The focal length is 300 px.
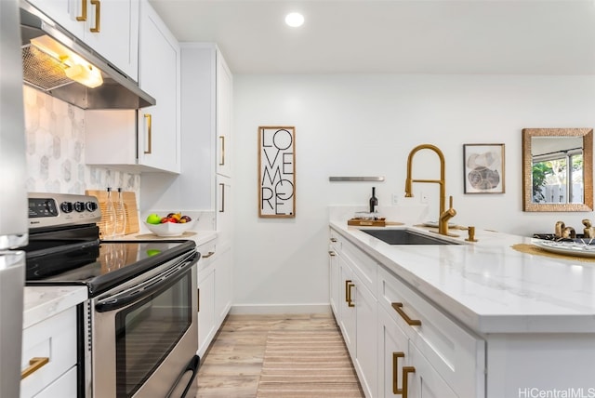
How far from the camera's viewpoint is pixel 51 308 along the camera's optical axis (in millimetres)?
659

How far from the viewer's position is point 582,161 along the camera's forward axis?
9.99 ft

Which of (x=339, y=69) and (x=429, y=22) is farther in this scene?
(x=339, y=69)

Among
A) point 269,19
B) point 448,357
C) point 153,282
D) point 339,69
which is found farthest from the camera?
point 339,69

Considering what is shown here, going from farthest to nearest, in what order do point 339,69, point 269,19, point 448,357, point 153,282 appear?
point 339,69 → point 269,19 → point 153,282 → point 448,357

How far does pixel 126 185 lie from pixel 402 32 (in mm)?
2374

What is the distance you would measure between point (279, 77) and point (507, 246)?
98.4 inches

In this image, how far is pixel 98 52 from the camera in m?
1.38

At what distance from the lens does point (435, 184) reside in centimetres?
301

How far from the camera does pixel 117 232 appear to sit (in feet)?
6.69

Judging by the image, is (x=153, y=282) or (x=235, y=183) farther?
(x=235, y=183)

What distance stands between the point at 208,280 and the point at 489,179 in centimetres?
284

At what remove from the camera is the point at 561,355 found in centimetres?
53

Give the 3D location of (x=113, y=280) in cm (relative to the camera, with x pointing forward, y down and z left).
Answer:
(88, 24, 54)

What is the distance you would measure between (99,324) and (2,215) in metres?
0.63

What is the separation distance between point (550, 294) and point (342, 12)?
204 cm

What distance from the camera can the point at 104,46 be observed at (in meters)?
1.42

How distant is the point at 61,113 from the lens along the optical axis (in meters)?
1.64

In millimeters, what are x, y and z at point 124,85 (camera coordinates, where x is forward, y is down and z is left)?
(1402, -535, 815)

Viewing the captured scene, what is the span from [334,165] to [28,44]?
2.38 meters

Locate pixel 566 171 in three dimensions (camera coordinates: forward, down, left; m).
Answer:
(3.04, -0.28, -2.74)

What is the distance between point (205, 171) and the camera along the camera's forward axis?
237cm

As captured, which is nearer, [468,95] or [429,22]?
[429,22]
